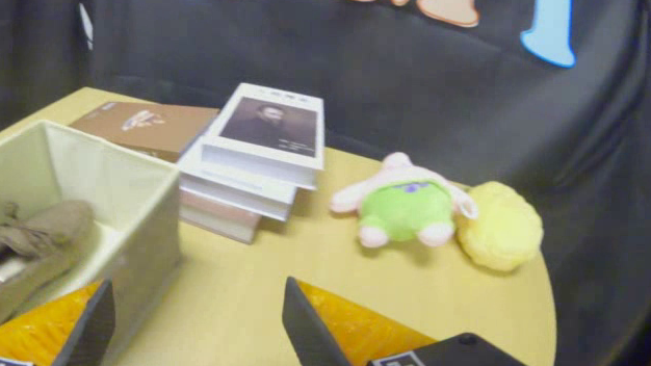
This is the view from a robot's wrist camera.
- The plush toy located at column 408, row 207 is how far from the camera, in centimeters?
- 47.0 cm.
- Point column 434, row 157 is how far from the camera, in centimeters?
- 86.6 cm.
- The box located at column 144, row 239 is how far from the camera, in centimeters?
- 24.6 cm.
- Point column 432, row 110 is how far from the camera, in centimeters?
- 80.0 cm.
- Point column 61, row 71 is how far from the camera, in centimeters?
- 69.0 cm.
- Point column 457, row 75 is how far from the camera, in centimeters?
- 73.5 cm.
